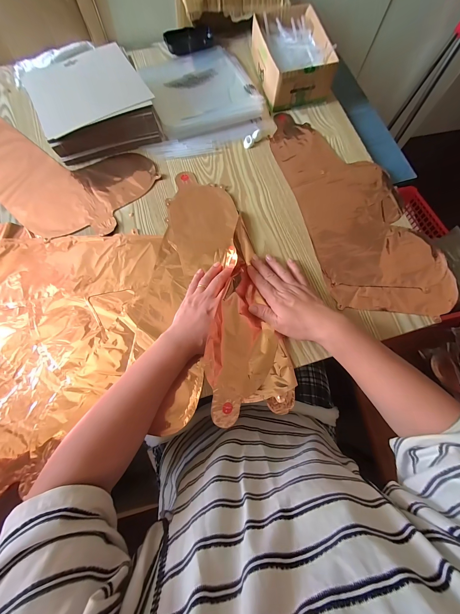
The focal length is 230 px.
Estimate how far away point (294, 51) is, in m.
0.46
